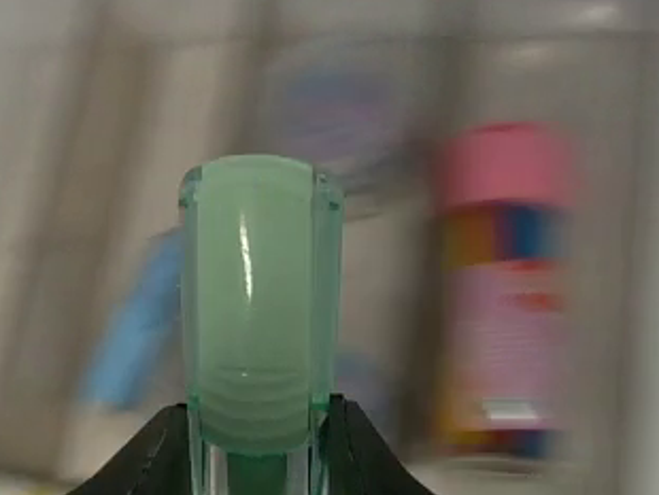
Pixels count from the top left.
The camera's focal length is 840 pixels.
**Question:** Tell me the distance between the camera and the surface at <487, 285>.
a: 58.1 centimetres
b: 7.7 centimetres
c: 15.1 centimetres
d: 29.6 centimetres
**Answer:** d

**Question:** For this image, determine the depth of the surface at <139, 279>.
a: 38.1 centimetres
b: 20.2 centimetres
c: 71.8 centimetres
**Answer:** a

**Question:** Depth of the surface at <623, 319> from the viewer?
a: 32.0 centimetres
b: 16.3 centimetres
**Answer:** a

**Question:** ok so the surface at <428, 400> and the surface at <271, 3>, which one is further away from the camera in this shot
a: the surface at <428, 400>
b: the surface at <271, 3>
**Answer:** b

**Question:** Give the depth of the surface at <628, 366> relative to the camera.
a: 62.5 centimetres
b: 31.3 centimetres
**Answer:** b

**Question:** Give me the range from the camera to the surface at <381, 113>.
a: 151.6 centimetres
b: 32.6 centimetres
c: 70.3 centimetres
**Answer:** b

